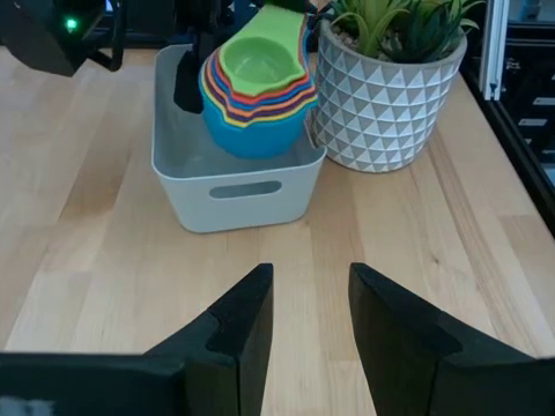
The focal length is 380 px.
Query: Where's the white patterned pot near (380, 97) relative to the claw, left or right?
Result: right
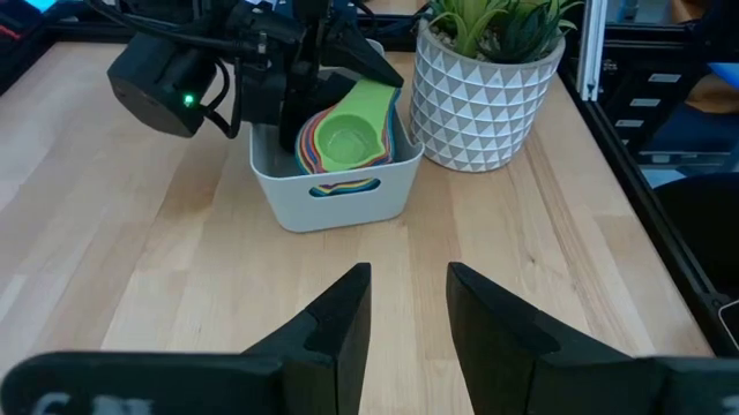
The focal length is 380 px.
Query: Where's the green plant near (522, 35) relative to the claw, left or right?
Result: right
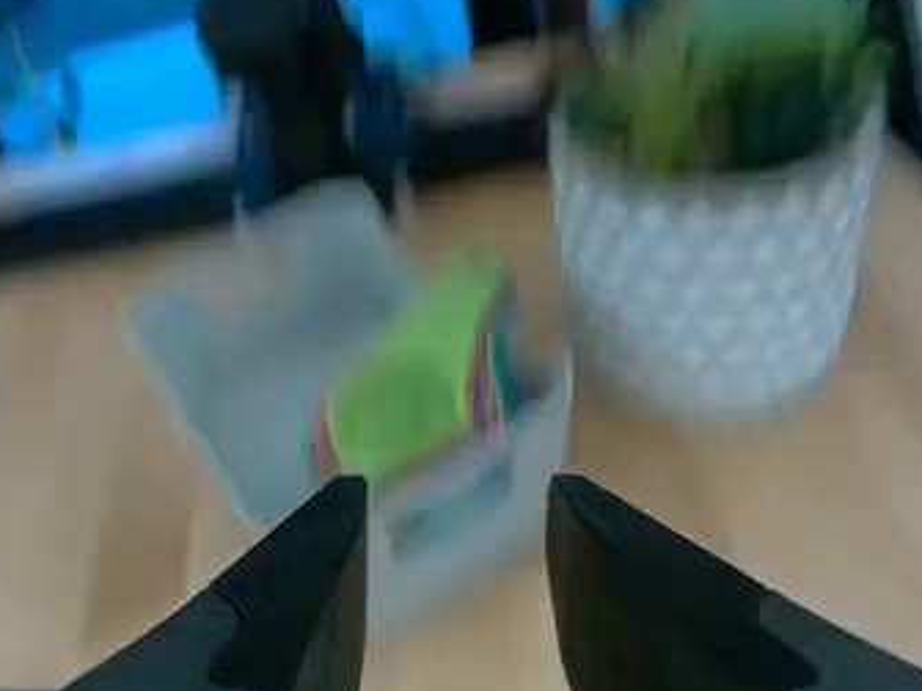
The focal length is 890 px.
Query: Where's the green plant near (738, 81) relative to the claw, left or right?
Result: right
